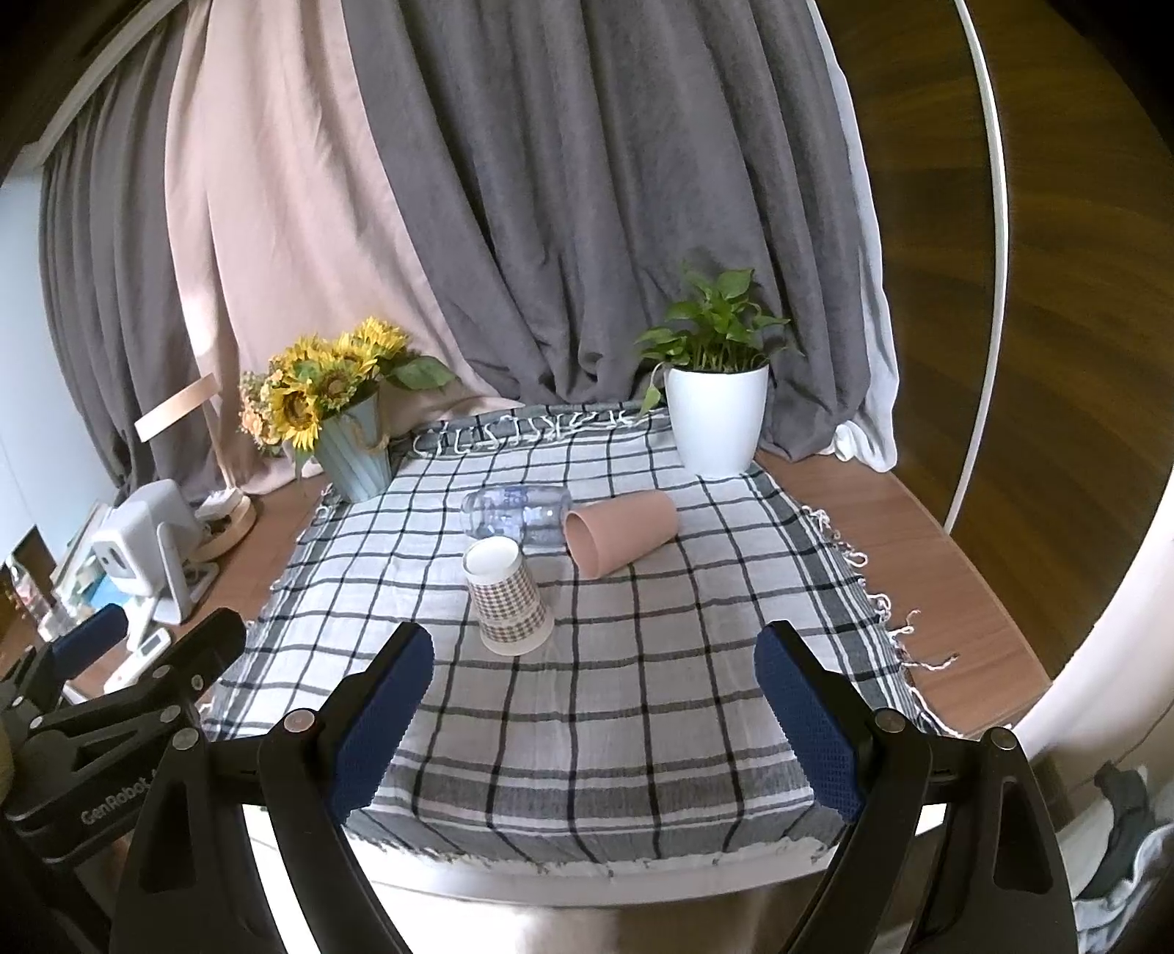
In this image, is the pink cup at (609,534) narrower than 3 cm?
No.
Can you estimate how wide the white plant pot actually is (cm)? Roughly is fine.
12 cm.
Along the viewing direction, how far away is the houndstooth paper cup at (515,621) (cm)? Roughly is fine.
38 cm.
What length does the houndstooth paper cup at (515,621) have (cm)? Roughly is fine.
11 cm.
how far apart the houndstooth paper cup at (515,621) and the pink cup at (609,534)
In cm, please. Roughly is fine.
12 cm.
